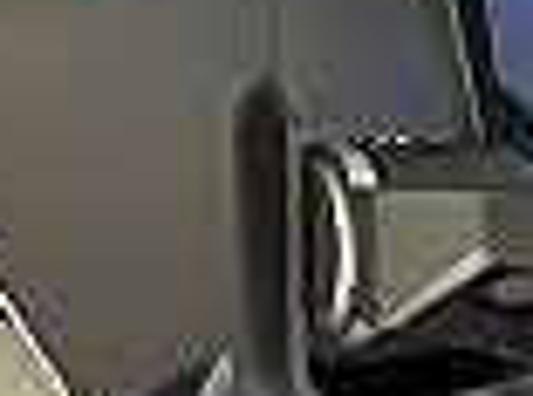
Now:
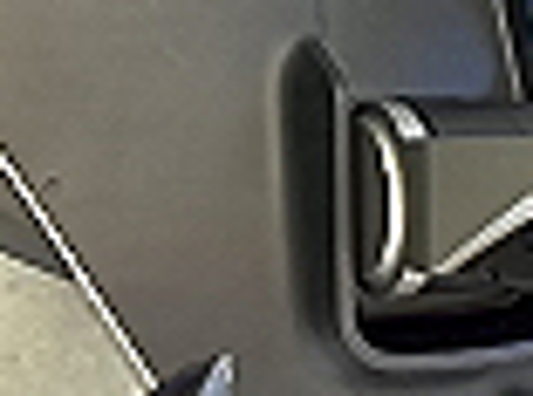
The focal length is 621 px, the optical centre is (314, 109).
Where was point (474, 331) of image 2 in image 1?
[431, 375]
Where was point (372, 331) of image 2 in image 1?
[325, 380]
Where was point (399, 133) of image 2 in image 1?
[351, 181]
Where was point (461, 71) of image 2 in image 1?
[421, 107]
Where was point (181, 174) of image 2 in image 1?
[129, 219]
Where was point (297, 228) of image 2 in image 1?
[249, 274]
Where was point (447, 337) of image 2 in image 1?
[402, 384]
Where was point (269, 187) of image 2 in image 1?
[222, 232]
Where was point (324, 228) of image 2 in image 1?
[277, 275]
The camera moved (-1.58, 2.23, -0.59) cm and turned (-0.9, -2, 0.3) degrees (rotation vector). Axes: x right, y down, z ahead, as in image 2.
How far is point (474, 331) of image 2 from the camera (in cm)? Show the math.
In image 1: (431, 375)
Lens distortion: small
With the camera's turn undone = (431, 375) rotated by (0.9, 2, -0.3) degrees = (454, 365)
Disparity in y = 365 - 331 = 34 px
Pixels from centre = 365 - 109 = 256 px
Depth = (focal length * move down - pixels from centre * move ahead) / disparity = (621 * 2.23 - 256 * (-0.59)) / 34 = (1384.83 - (-151.04)) / 34 = 1535.87 / 34 = 45.2 cm
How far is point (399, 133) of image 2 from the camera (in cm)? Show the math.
In image 1: (351, 181)
Lens distortion: small
With the camera's turn undone = (351, 181) rotated by (0.9, 2, -0.3) degrees = (373, 171)
Disparity in y = 171 - 133 = 38 px
Pixels from centre = 171 - 109 = 62 px
Depth = (focal length * move down - pixels from centre * move ahead) / disparity = (621 * 2.23 - 62 * (-0.59)) / 38 = (1384.83 - (-36.58)) / 38 = 1421.41 / 38 = 37.4 cm
